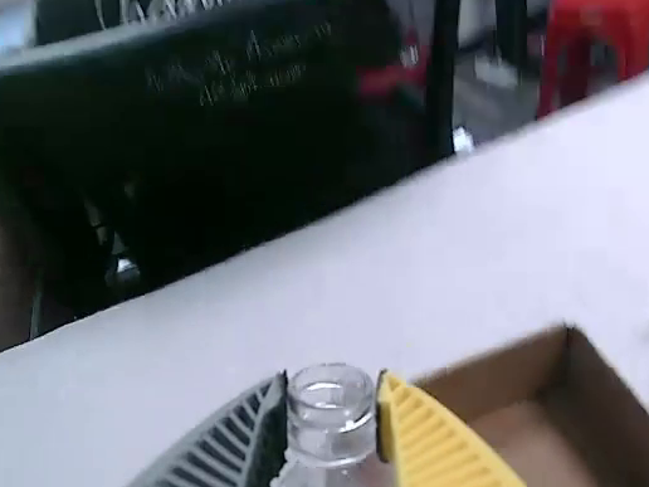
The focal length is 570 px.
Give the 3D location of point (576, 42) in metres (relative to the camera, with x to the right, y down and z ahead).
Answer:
(0.736, -0.586, 1.664)

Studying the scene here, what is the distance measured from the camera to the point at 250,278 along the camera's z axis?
50.8 cm

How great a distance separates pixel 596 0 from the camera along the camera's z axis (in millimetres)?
1536

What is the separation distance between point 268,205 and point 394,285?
0.279 m

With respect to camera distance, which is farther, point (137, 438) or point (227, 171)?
point (227, 171)

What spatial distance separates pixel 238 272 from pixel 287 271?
48 millimetres

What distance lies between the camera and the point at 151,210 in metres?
0.671

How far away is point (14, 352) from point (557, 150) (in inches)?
20.84

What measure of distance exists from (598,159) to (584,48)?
1.392 meters

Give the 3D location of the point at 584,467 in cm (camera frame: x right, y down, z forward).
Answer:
(14.5, 12.5, 30.8)

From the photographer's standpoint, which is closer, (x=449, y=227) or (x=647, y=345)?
(x=647, y=345)

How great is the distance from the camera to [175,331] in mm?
481

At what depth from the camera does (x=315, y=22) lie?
554 millimetres

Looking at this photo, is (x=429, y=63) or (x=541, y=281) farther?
(x=429, y=63)

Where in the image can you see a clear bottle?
(330,434)

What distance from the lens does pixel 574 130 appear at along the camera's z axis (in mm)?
551

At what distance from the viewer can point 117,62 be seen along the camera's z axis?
51.8cm

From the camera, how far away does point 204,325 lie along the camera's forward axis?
0.479 metres
